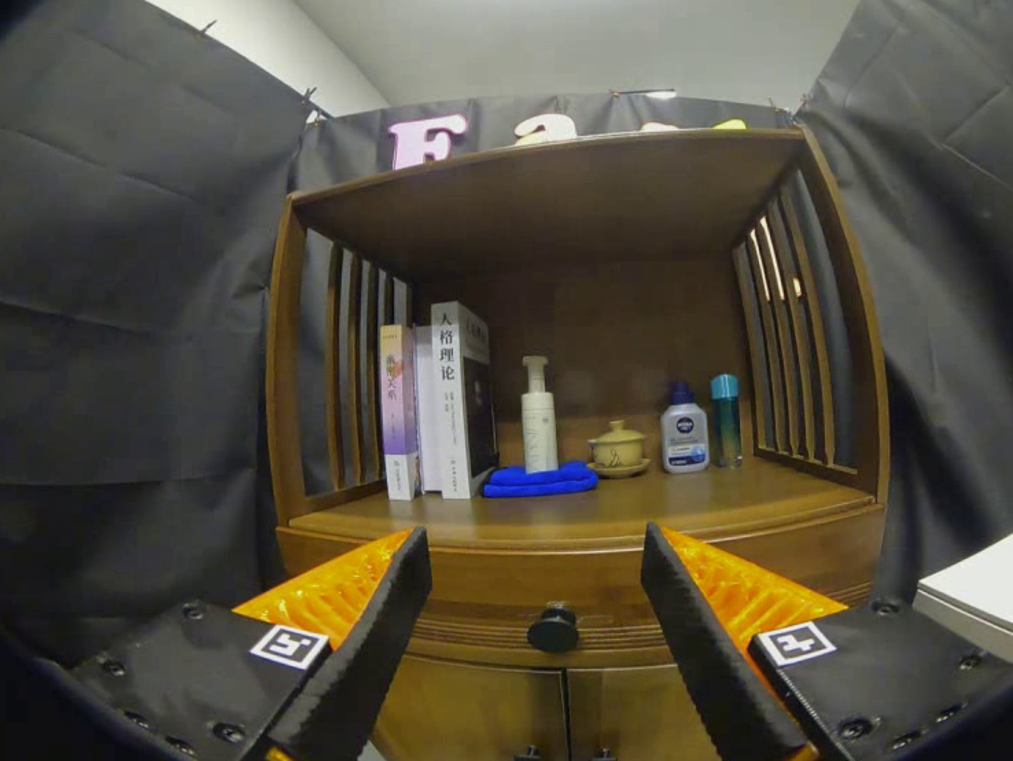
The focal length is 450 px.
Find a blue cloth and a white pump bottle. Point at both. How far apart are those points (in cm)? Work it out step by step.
Blue cloth: pixel (571, 477), depth: about 50.9 cm
White pump bottle: pixel (536, 401), depth: about 58.9 cm
Offset in the image plane: about 10.3 cm
Depth offset = 58.9 - 50.9 = 8.0 cm
Straight-line distance = sqrt(offset in the image plane^2 + depth offset^2) = sqrt(10.3^2 + 8.0^2) = 13.0 cm
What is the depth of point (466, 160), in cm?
38.1
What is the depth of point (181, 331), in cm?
75.2
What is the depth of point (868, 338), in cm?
28.1
